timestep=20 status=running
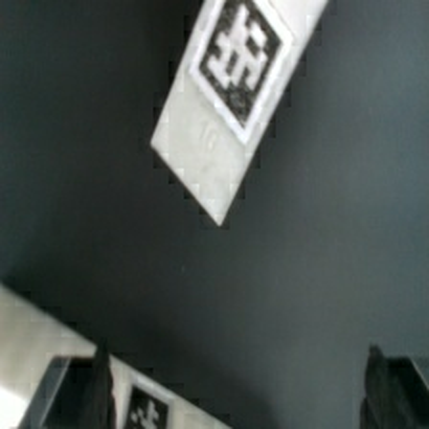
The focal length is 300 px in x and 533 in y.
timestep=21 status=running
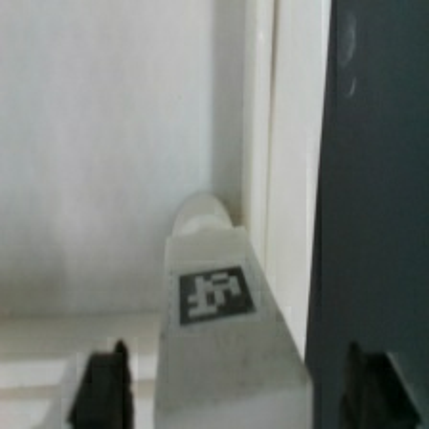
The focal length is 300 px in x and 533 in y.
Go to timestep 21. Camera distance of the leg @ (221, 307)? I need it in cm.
About 8.1 cm
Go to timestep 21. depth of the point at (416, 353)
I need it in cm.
About 18.0 cm
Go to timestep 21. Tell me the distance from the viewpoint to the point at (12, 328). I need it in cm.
About 14.2 cm
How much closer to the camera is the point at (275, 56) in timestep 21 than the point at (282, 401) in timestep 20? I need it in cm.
4.6 cm
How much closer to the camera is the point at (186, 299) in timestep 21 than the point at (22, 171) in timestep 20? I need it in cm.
5.1 cm
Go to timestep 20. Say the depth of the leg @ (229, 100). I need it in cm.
About 10.1 cm
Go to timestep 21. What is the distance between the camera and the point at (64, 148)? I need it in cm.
About 14.2 cm
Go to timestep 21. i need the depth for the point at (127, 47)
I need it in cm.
About 13.8 cm
